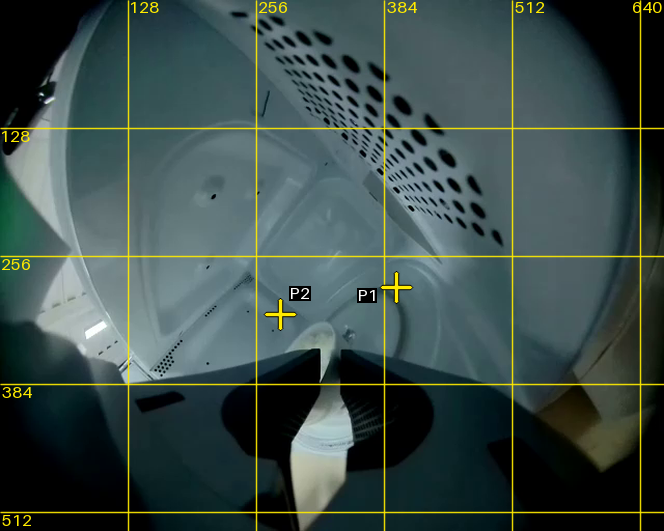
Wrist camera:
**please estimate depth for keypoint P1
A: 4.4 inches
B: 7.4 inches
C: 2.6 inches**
B

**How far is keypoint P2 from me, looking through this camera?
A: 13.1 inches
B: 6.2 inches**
A

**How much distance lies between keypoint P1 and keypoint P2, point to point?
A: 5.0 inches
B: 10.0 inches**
B

